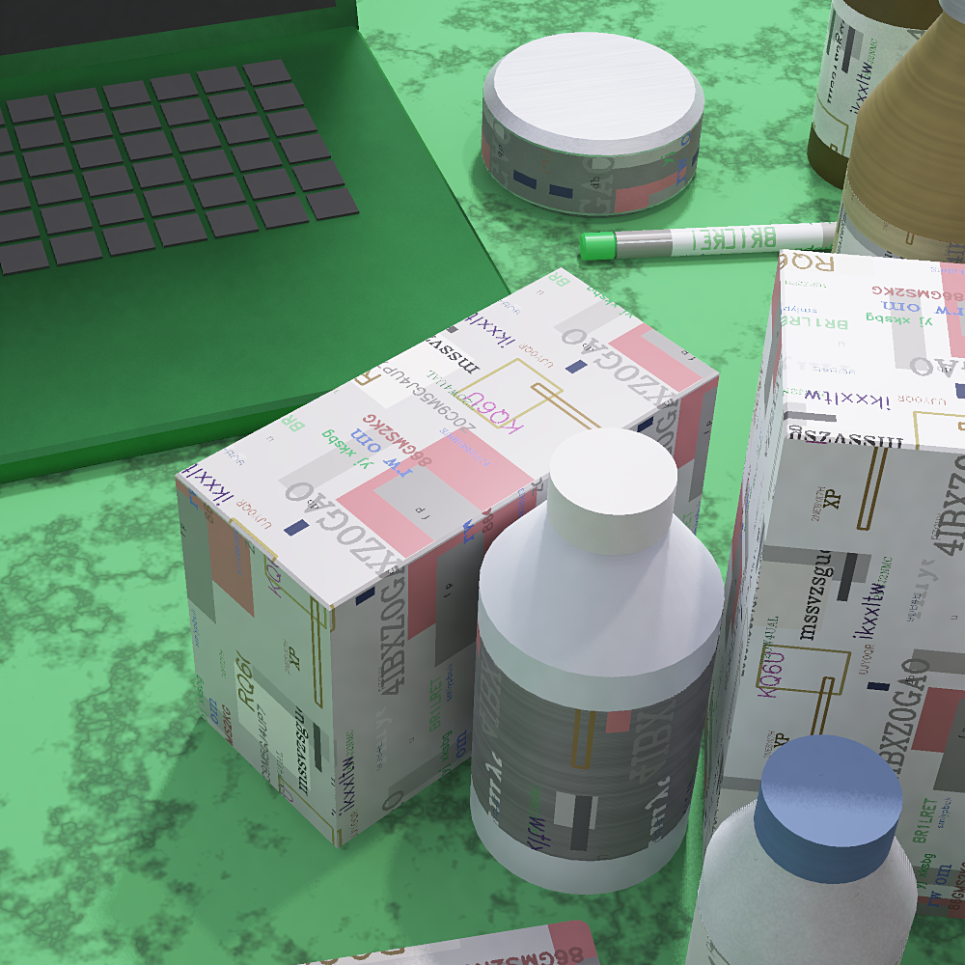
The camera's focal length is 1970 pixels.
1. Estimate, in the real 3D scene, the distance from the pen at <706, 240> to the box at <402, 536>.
28.1 cm.
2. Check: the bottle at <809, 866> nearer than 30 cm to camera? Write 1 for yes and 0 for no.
0
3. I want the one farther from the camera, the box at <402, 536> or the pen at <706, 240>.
The pen.
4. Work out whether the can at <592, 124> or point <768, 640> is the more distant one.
The can at <592, 124>.
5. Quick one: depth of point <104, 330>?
67.2 cm.
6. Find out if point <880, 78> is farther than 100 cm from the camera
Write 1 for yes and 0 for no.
0
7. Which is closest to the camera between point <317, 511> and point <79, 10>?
Point <317, 511>.
